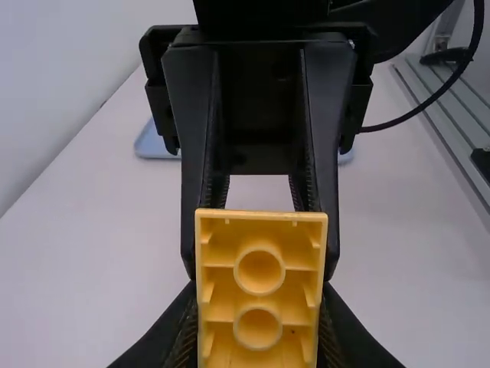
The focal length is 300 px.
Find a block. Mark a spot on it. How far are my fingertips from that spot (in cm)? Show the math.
Where the fingertips would meet: at (253, 295), depth ~ 9.5 cm
Block: at (259, 294), depth ~ 7.6 cm
Ahead = object depth - fingertip depth = 7.6 - 9.5 = -1.9 cm
Right of the fingertips ~ 0.2 cm
Down from the fingertips ~ -0.7 cm
Straight-line distance = sqrt(ahead**2 + right**2 + down**2) = sqrt((-1.9)**2 + 0.2**2 + (-0.7)**2) = 2.0 cm
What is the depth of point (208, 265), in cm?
7.6
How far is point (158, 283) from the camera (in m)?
0.35
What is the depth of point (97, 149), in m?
0.55
